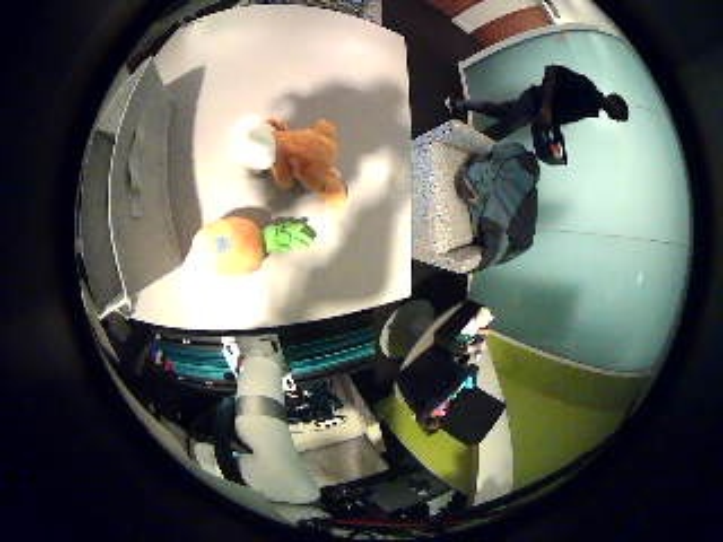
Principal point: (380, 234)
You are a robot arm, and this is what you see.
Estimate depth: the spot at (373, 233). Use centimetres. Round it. 35 cm
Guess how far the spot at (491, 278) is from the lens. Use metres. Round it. 1.72 m
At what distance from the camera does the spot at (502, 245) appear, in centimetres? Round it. 93 cm
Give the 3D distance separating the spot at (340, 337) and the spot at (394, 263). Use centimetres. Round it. 23 cm
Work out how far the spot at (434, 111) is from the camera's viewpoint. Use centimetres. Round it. 153 cm
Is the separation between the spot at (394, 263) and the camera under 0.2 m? no
